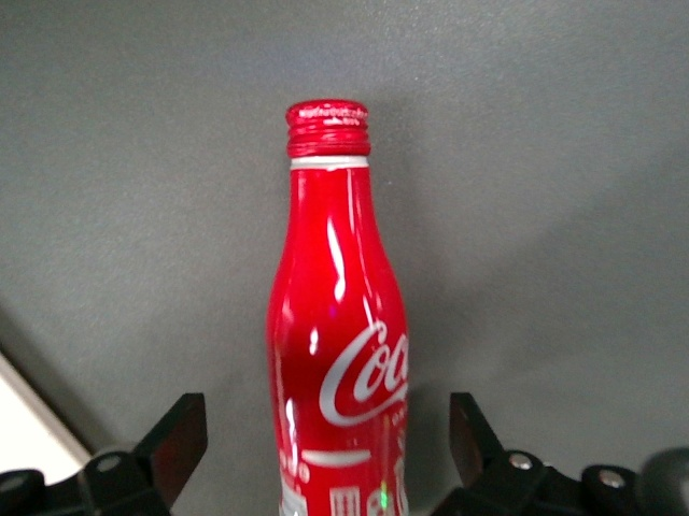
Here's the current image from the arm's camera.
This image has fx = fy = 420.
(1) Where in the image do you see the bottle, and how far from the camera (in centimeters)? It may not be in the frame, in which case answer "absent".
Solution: <339, 321>, 13 cm
